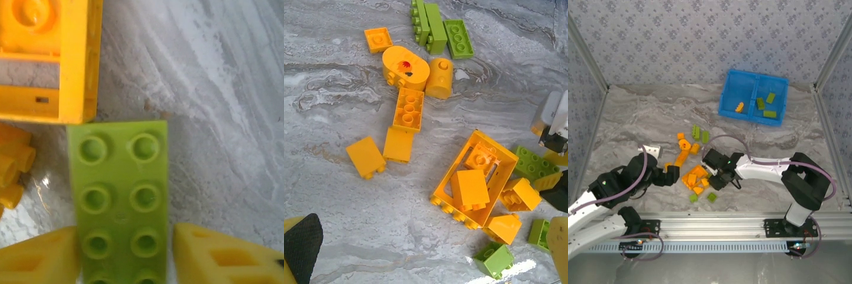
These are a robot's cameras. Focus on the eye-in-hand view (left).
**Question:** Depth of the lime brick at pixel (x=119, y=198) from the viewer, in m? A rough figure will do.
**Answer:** Maybe 0.08 meters.

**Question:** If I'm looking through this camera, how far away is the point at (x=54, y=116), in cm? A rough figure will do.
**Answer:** Estimated at 7 centimeters.

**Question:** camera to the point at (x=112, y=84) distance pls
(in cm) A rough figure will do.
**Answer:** It's roughly 9 centimeters from the lens.

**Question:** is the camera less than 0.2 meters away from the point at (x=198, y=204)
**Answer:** Yes.

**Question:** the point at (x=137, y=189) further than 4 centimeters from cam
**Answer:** Yes.

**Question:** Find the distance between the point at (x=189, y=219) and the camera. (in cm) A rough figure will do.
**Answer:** Around 10 centimeters.

